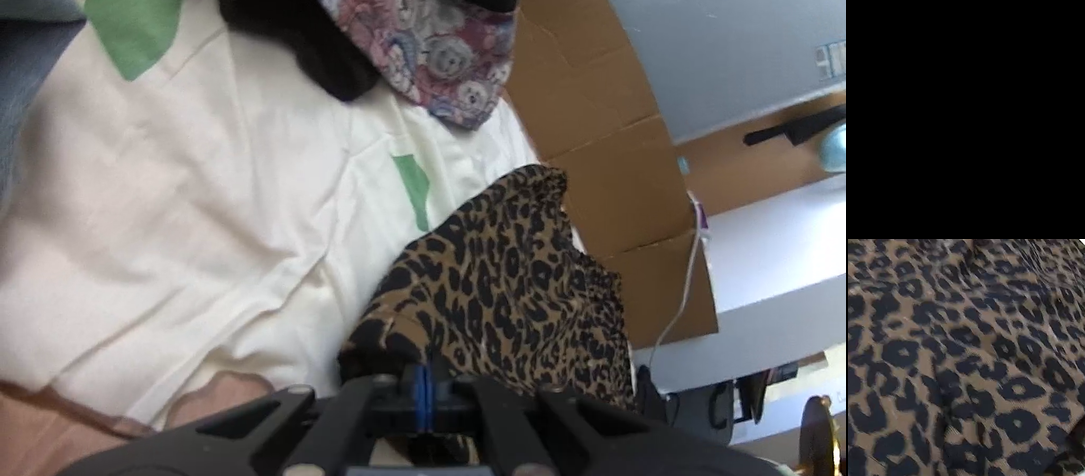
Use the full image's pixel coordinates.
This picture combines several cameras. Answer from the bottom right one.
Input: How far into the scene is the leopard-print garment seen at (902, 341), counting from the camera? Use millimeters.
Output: The camera is 197 mm from the leopard-print garment seen at (902, 341).
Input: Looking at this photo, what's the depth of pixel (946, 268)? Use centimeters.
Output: Around 27.2 cm.
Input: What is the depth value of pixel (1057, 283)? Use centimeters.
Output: 31.8 cm.
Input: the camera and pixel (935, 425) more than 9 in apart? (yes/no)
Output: no
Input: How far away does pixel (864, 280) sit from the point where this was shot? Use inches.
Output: 9.4 in from the camera.
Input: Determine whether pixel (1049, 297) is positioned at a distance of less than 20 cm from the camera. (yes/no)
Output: no
